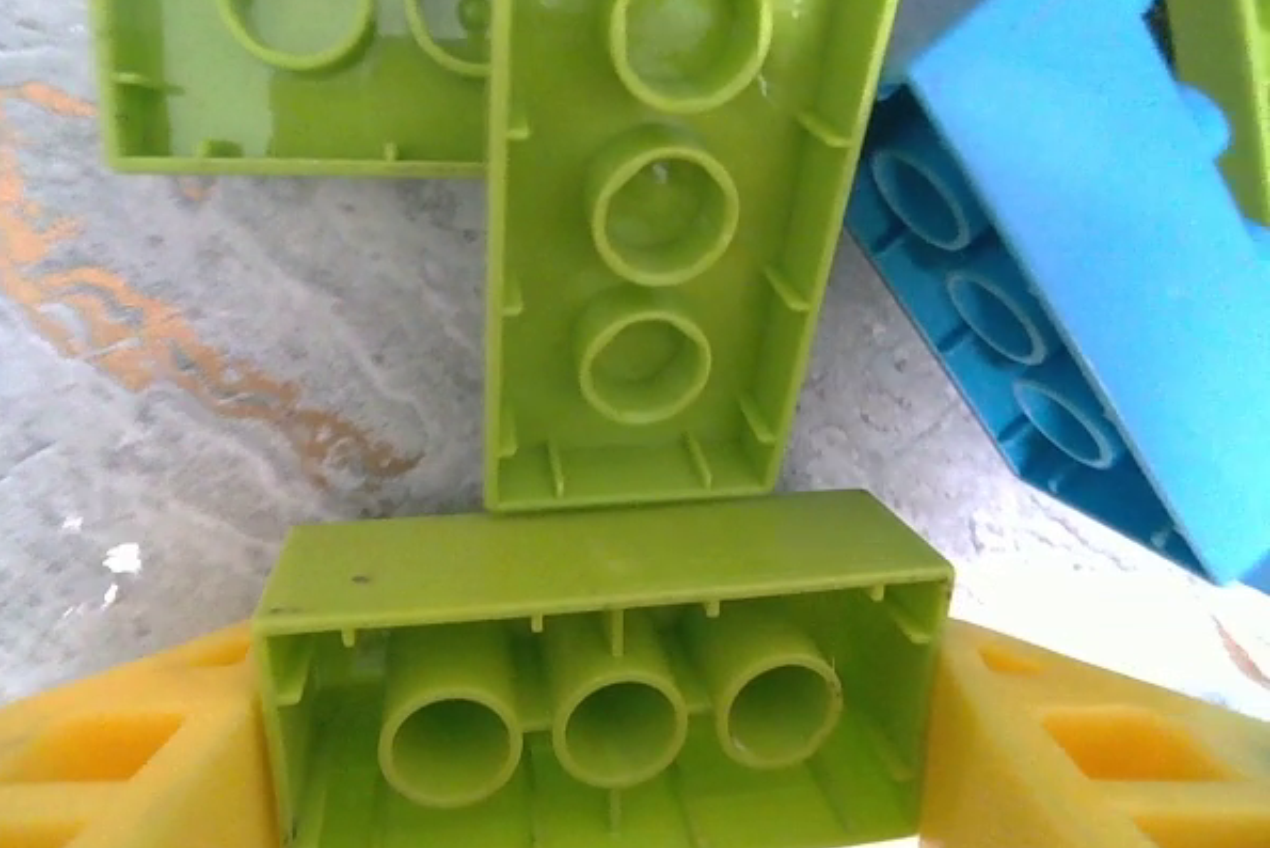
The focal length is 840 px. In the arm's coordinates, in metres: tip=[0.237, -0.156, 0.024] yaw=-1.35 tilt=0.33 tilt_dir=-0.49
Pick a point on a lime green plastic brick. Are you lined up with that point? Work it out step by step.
Lime green plastic brick: pixel (688, 684)
Going straight down, the gripper lands at: (609, 671)
Error right in the picture ≈ 0.006 m
Error up in the picture ≈ 0.003 m
Picture right, in the arm's axes = (cos(yaw), sin(yaw)) = (cos(-1.35), sin(-1.35)) = (0.219, -0.976)
Picture up, in the arm's axes = (-sin(yaw), cos(yaw)) = (0.976, 0.219)
Move = error right × picture right + error up × picture up = 0.006 × (0.219, -0.976) + 0.003 × (0.976, 0.219) = (0.004, -0.005) m
New position = tip + move = (0.237, -0.156) + (0.004, -0.005) = (0.241, -0.161) m
Length of the move = √(0.004² + (-0.005)²) = 0.006 m
Lined up (within 0.02 m)? 0.006 < 0.02, so yes
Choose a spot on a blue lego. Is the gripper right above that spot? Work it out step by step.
Blue lego: pixel (1044, 214)
Going straight down, the gripper lands at: (609, 671)
Error right in the picture ≈ 0.033 m
Error up in the picture ≈ 0.050 m
Picture right, in the arm's axes = (cos(yaw), sin(yaw)) = (cos(-1.35), sin(-1.35)) = (0.219, -0.976)
Picture up, in the arm's axes = (-sin(yaw), cos(yaw)) = (0.976, 0.219)
Move = error right × picture right + error up × picture up = 0.033 × (0.219, -0.976) + 0.050 × (0.976, 0.219) = (0.056, -0.021) m
New position = tip + move = (0.237, -0.156) + (0.056, -0.021) = (0.293, -0.177) m
Length of the move = √(0.056² + (-0.021)²) = 0.060 m
Lined up (within 0.02 m)? 0.060 ≥ 0.02, so no
